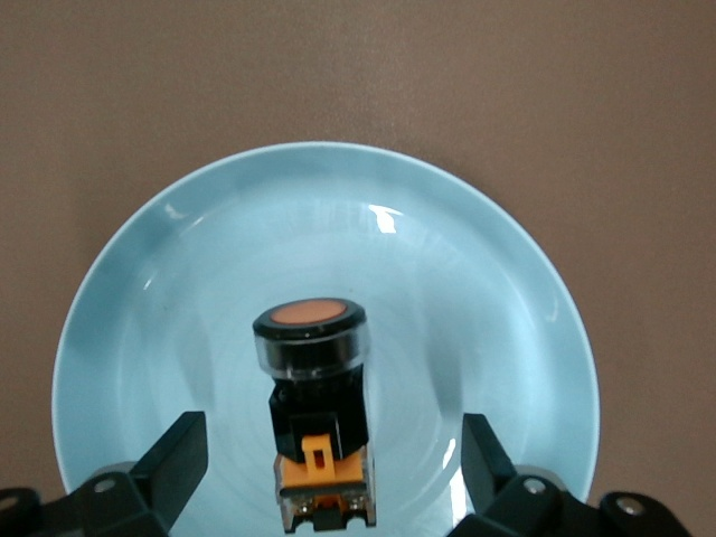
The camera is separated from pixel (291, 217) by 15.6 cm.
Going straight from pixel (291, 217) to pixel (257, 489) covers 10.4 cm.
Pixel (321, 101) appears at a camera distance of 16.0 cm.
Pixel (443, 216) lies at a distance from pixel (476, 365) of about 5.5 cm.
